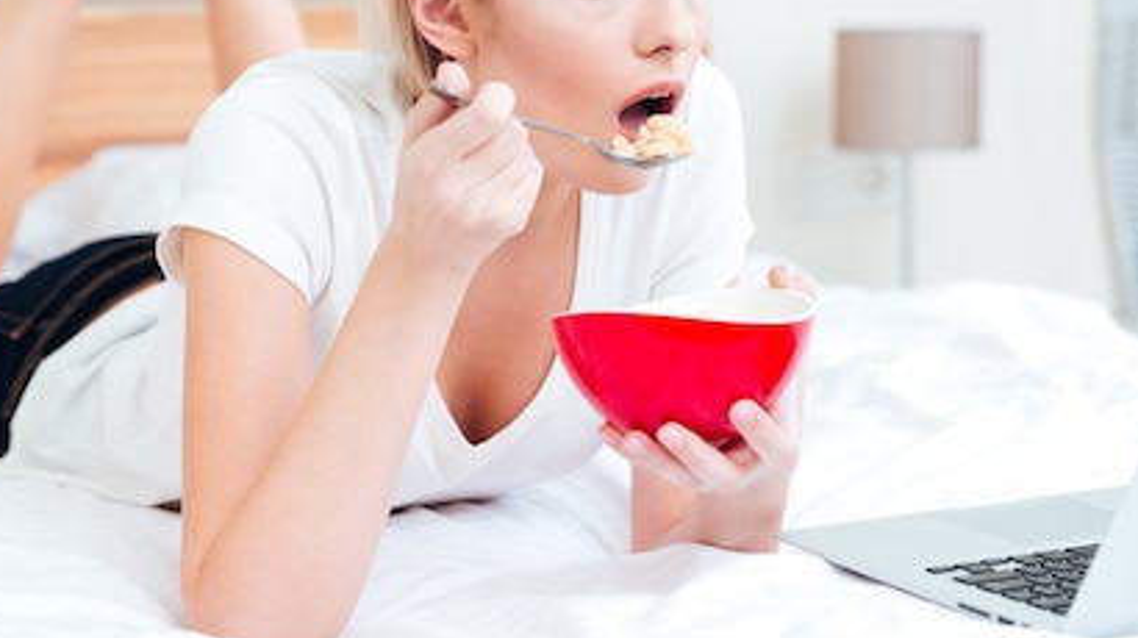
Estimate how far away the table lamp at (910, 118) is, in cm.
309.4
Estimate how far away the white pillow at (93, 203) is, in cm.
244.1
